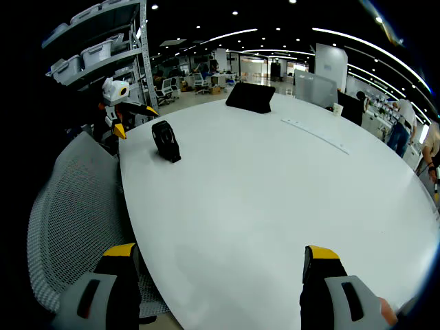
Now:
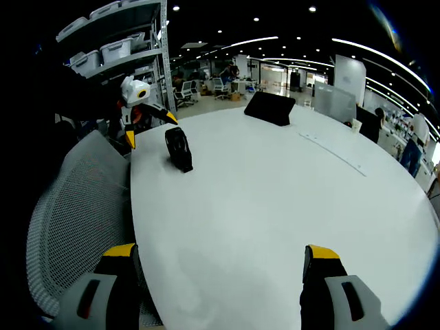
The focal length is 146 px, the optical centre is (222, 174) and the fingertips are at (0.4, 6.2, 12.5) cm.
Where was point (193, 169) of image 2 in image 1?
[182, 158]
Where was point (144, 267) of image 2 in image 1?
[144, 261]
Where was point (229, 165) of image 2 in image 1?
[216, 153]
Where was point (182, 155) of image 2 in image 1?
[170, 146]
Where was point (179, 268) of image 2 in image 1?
[178, 265]
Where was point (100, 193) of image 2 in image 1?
[94, 190]
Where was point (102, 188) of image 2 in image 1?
[96, 185]
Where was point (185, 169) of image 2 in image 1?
[173, 159]
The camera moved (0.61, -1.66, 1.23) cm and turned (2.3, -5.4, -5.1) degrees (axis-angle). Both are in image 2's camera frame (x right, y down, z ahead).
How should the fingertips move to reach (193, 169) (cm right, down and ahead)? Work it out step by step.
Same point in image 1: (182, 158)
Lens distortion: small
Corrected for the turn = (182, 158) rotated by (-2.3, 5.4, 5.1) degrees = (198, 161)
Disparity in y = 161 − 169 = -8 px, too small to triangulate
Estimated depth ≈ 32.5 cm
Right of the camera = (x − centre x) × depth / focal length = (193 − 222) × 32.5 / 146 = -6.5 cm
Down from the camera = (y − centre y) × depth / focal length = (169 − 174) × 32.5 / 146 = -1.1 cm
From the fingertips = (right, down, depth) − fingertips = (-6.5, -1.1, 32.5) − (0.4, 6.2, 12.5) = (-6.9, -7.3, 20.0) cm
Would closing now pinch that exact spot? no
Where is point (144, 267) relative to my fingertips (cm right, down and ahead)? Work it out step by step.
Same point in image 1: (144, 261)
Lens distortion: too large to triangulate
Estimated depth ≈ 15.9 cm
Right of the camera ≈ -11.5 cm
Down from the camera ≈ 13.6 cm
From the fingertips = (right, down, depth) − fingertips = (-11.5, 13.6, 15.9) − (0.4, 6.2, 12.5) = (-11.9, 7.4, 3.4) cm
Would closing now pinch that exact spot? no
